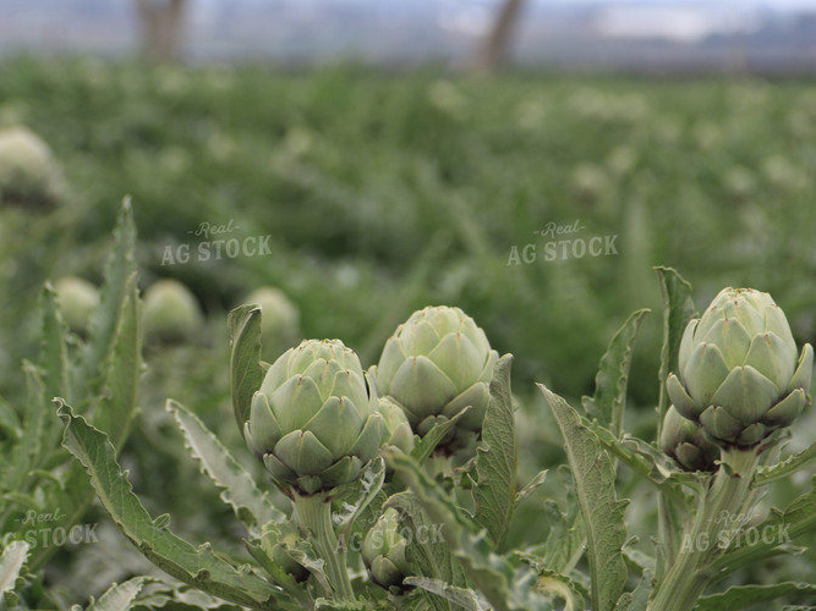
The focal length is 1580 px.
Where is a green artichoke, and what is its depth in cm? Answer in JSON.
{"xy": [315, 418], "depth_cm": 97.7}
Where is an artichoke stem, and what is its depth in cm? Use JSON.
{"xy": [324, 541], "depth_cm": 102.9}
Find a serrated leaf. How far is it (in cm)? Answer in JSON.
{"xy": [111, 296], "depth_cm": 140.5}
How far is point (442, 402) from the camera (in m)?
1.067
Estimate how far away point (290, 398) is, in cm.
98.3
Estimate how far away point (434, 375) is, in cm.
105.8
